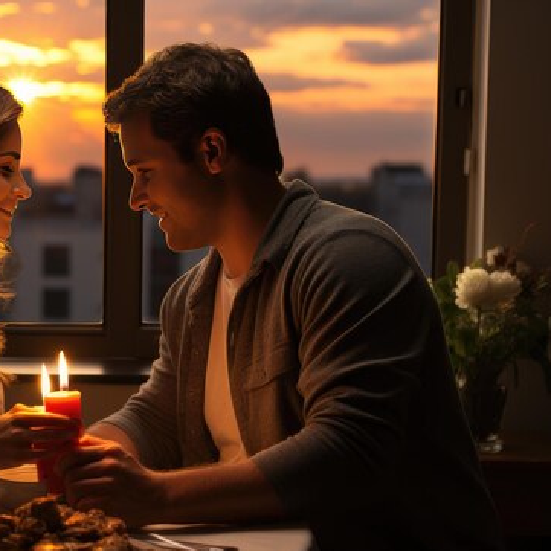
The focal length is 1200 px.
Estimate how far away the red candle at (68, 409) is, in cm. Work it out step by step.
Edges: (62, 350), (55, 494)
Physical span ≈ 20.8 cm
Span in pixels = √((62 − 55)² + (494 − 350)²) = 144 px
Distance from the camera = focal length × physical span / span in pixels = 1200 × 20.8 / 144 = 173.3 cm
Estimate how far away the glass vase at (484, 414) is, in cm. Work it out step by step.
Edges: (483, 382), (483, 453)
Physical span ≈ 18.7 cm
Span in pixels = 453 − 382 = 71 px
Distance from the camera = focal length × physical span / span in pixels = 1200 × 18.7 / 71 = 316.1 cm
